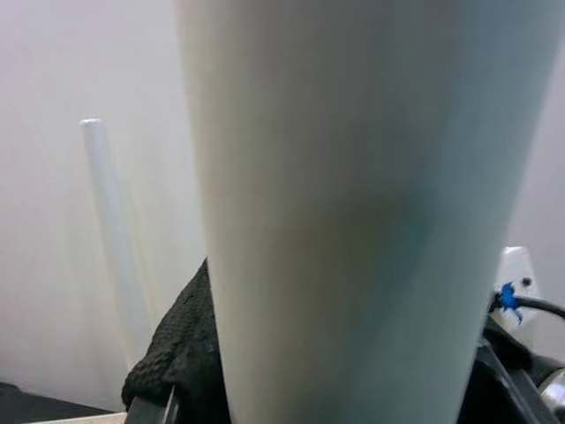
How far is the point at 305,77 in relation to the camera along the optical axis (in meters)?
0.045

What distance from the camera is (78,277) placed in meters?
0.494

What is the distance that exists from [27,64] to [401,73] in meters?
0.553

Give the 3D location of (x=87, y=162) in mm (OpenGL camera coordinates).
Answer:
(-248, 61, -452)

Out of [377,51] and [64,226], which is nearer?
[377,51]

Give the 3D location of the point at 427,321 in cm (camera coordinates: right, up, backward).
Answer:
(2.3, -1.7, -5.7)

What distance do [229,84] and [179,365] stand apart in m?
0.046

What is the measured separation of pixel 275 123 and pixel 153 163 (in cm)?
41.5

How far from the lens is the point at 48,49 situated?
0.437 meters

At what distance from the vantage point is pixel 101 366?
0.512 meters

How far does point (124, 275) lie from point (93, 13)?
1.041 feet

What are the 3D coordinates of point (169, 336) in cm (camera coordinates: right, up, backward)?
(-2.1, -2.3, -6.5)

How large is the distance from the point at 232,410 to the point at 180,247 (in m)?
0.398

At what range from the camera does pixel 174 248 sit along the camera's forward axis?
44.7 cm

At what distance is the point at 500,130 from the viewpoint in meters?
0.048

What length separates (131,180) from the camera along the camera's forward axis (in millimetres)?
441

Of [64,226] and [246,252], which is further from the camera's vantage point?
[64,226]

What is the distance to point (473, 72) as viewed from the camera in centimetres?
4.4

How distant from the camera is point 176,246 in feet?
1.462

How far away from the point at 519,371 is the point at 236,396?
0.164ft
